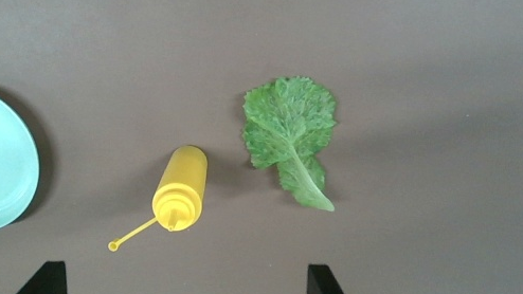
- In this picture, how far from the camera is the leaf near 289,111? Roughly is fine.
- Roughly 490mm.
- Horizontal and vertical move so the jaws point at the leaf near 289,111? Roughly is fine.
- 100mm right; 37mm up.
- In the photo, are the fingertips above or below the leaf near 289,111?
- Below.
